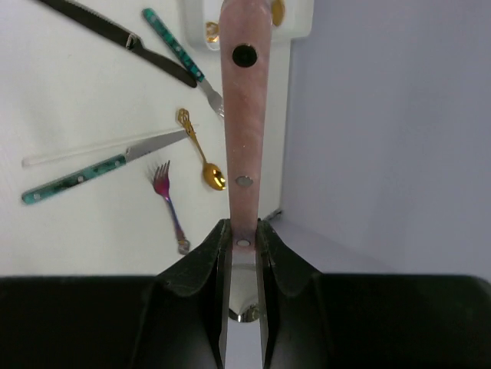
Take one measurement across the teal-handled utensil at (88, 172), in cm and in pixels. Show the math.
Actual size: about 21.7 cm
Endpoints: (23, 201), (185, 130)
Apparent size = sqrt((185 - 23)^2 + (201 - 130)^2) = 177 px
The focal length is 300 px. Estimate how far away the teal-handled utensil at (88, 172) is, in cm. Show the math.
Depth = focal length * actual size / apparent size = 300 * 21.7 / 177 = 36.8 cm
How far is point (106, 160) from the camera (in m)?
0.362
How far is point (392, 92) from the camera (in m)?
0.516
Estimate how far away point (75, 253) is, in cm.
37.0
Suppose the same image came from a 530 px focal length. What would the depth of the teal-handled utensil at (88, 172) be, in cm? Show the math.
Depth = focal length * actual size / apparent size = 530 * 21.7 / 177 = 65.0 cm
